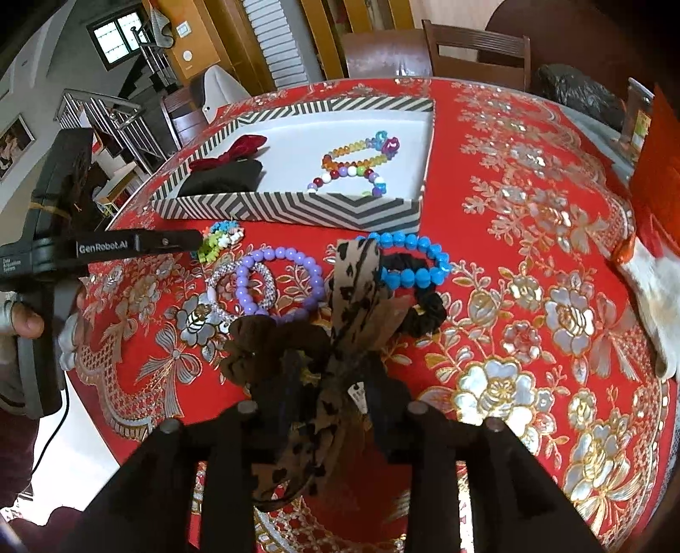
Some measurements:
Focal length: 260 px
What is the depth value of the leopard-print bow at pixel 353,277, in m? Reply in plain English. It's about 0.122 meters away.
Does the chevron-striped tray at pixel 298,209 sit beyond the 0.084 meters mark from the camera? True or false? True
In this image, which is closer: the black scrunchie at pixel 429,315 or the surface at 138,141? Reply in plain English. The closer one is the black scrunchie at pixel 429,315.
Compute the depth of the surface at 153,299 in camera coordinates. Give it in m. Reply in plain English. It's roughly 0.219 meters from the lens.
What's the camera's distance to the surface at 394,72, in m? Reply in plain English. Around 0.715 meters.
